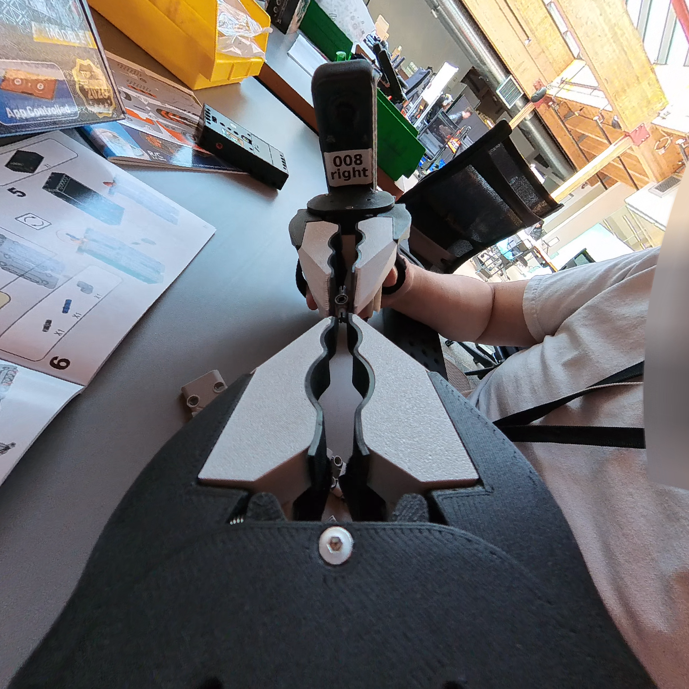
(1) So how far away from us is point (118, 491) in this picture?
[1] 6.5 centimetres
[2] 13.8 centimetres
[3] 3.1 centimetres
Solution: [2]
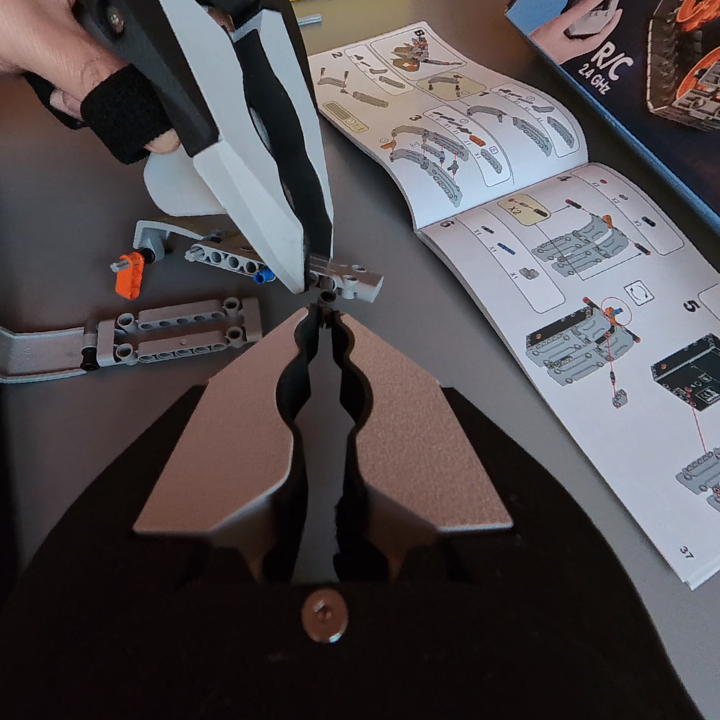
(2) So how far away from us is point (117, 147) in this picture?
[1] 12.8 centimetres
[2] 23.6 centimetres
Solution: [1]
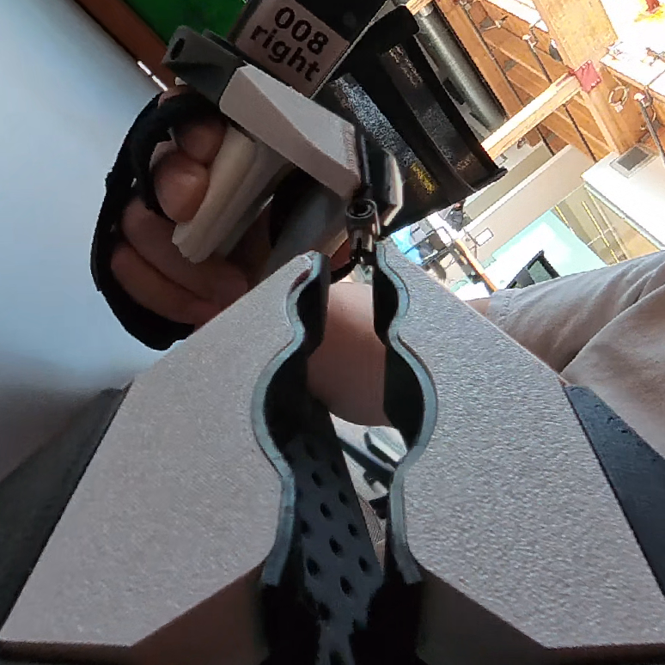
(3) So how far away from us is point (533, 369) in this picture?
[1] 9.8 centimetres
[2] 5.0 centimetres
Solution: [1]
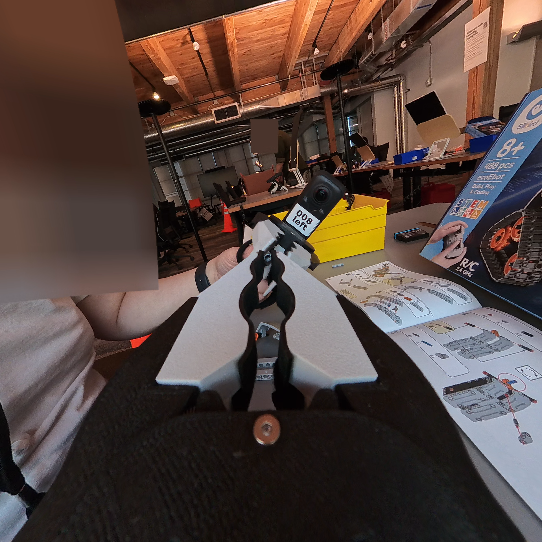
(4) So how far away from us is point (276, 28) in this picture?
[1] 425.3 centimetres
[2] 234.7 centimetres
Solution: [1]
